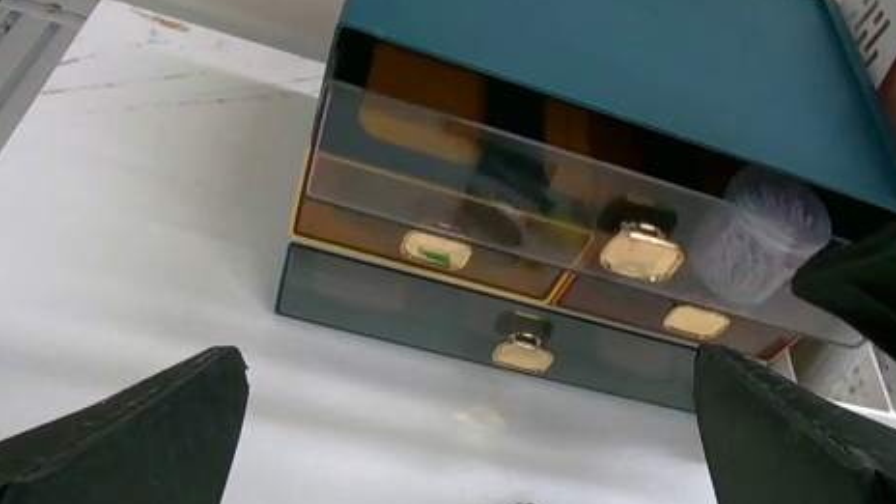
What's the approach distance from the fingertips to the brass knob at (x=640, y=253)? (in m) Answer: 0.200 m.
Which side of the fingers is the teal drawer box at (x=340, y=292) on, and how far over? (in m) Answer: 0.088 m left.
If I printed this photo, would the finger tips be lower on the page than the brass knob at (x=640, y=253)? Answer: Yes.
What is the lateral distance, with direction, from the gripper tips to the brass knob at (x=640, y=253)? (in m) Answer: 0.089 m right.
